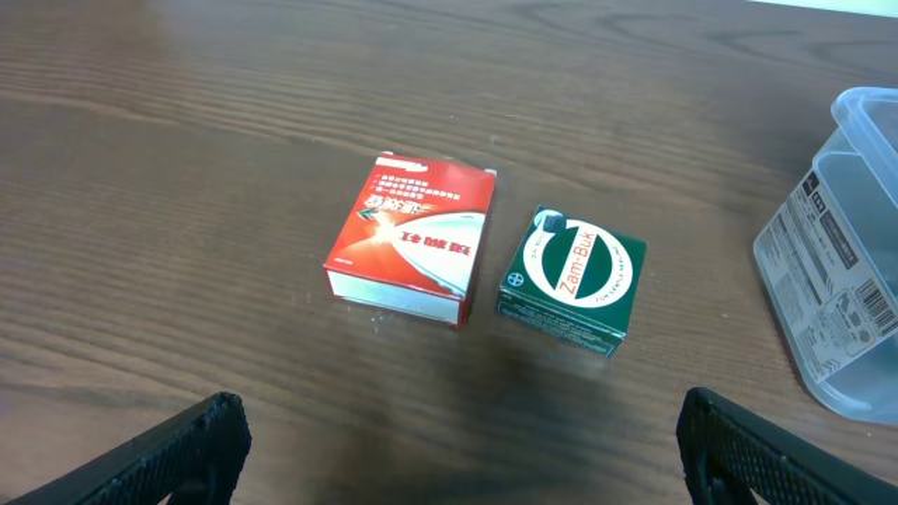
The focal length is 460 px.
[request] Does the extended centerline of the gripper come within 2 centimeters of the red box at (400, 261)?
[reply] Nope.
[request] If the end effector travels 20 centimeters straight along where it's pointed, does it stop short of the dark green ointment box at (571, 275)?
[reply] Nope.
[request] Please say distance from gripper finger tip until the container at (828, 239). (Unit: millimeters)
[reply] About 209 millimeters.
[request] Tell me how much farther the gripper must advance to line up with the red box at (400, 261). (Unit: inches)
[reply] About 5.1 inches.
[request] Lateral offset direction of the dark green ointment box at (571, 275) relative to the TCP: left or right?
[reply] Right.
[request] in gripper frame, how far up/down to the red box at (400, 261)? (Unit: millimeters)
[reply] 30 millimeters down.
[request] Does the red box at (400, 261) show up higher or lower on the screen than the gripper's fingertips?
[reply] Higher.
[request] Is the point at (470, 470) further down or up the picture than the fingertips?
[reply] Down.
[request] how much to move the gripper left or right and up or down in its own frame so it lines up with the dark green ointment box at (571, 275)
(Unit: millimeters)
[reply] 60 millimeters right; 37 millimeters down.
